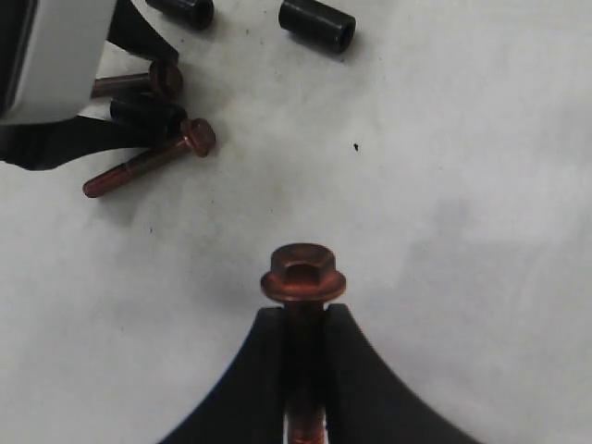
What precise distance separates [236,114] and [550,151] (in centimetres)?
14.3

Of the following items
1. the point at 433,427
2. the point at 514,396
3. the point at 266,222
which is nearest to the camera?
the point at 433,427

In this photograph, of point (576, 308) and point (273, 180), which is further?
point (273, 180)

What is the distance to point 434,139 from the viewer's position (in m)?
0.20

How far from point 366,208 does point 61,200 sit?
16.0cm

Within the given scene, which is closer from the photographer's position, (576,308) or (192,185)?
(576,308)

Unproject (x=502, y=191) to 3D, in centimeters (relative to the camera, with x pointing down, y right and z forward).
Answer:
(-0.5, 8.6, 19.2)

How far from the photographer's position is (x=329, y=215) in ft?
0.68

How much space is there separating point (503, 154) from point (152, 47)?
16.4 cm

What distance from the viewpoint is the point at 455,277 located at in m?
0.19

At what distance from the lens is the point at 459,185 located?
197 mm

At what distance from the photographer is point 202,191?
0.734 ft

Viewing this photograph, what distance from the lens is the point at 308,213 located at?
20.9 cm

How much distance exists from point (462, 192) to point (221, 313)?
0.396 feet

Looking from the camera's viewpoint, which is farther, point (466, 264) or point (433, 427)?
point (466, 264)

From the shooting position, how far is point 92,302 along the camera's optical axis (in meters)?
0.23

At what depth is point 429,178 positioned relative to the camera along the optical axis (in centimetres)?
20.0

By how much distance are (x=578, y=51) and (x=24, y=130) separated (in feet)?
0.78

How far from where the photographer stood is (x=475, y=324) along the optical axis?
185mm

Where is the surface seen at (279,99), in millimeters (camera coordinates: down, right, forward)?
(-51, -10, 223)

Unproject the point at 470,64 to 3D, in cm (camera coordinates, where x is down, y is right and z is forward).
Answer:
(-6.2, 7.7, 20.5)

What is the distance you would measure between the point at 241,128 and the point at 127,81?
0.06 m

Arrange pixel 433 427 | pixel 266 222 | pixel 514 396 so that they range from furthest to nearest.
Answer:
pixel 266 222 → pixel 514 396 → pixel 433 427
